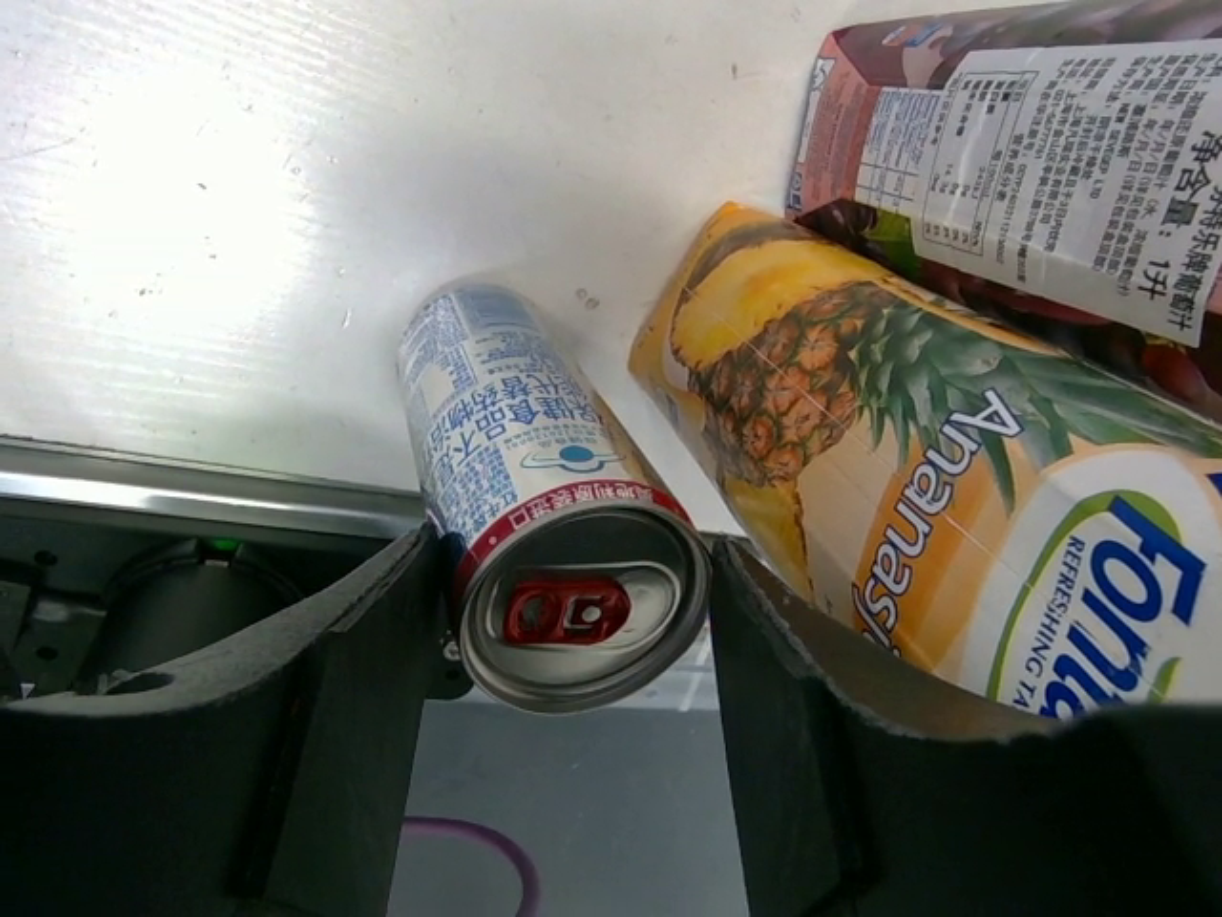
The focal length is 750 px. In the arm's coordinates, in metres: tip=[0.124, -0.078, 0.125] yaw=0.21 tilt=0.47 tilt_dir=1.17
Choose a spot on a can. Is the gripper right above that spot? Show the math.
Can: pixel (579, 558)
Going straight down, the gripper lands at: (578, 552)
Gap right in the image: about -0.003 m
Gap up in the image: about 0.007 m
Image right, in the arm's axes = (cos(yaw), sin(yaw)) = (cos(0.21), sin(0.21)) = (0.978, 0.208)
Image up, in the arm's axes = (-sin(yaw), cos(yaw)) = (-0.208, 0.978)
Move = gap right * image right + gap up * image up = -0.003 * (0.978, 0.208) + 0.007 * (-0.208, 0.978) = (-0.004, 0.006) m
Target = tip + move = (0.124, -0.078) + (-0.004, 0.006) = (0.120, -0.072) m
Distance to move = sqrt((-0.004)^2 + 0.006^2) = 0.007 m
Lined up (within 0.02 m)? 0.007 < 0.02, so yes
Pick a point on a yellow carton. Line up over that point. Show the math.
Yellow carton: pixel (978, 497)
Going straight down, the gripper lands at: (578, 552)
Gap right in the image: about 0.057 m
Gap up in the image: about 0.026 m
Image right, in the arm's axes = (cos(yaw), sin(yaw)) = (cos(0.21), sin(0.21)) = (0.978, 0.208)
Image up, in the arm's axes = (-sin(yaw), cos(yaw)) = (-0.208, 0.978)
Move = gap right * image right + gap up * image up = 0.057 * (0.978, 0.208) + 0.026 * (-0.208, 0.978) = (0.050, 0.037) m
Target = tip + move = (0.124, -0.078) + (0.050, 0.037) = (0.174, -0.041) m
Distance to move = sqrt(0.050^2 + 0.037^2) = 0.062 m
Lined up already (within 0.02 m)? 0.062 >= 0.02, so no
